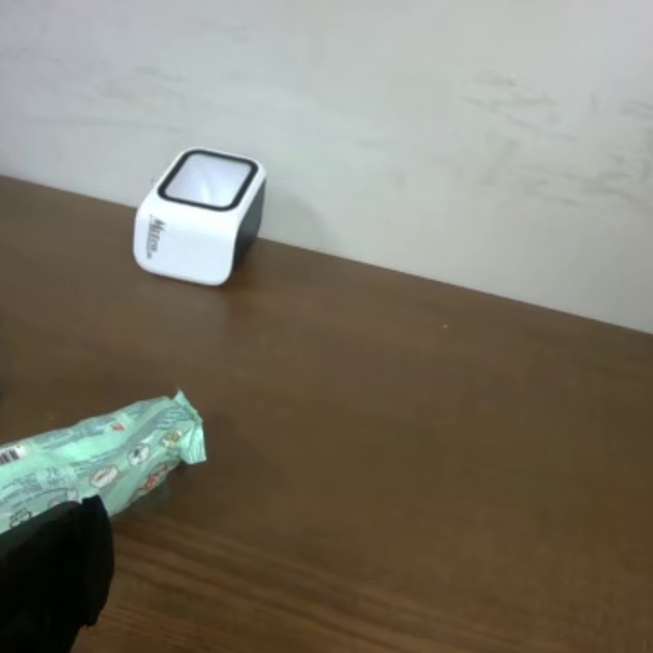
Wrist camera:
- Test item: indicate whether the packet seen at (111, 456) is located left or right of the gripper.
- Left.
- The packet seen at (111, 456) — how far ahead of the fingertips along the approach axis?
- 0.162 metres.
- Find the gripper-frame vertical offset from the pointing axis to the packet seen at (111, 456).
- Down 0.107 metres.
